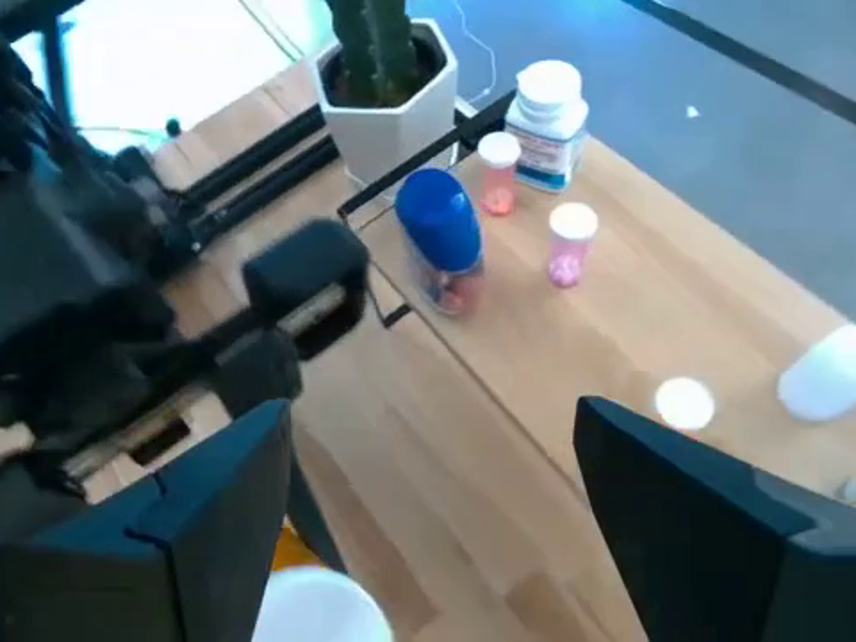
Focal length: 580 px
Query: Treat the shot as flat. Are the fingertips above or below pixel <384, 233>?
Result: below
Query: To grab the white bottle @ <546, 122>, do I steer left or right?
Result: right
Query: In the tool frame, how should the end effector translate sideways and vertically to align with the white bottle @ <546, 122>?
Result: 9.2 centimeters to the right / 4.6 centimeters up
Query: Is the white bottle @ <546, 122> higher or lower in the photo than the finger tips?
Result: higher
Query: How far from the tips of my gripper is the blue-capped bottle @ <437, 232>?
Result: 22.6 centimeters
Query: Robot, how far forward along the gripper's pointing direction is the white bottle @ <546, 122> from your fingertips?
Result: 30.2 centimeters
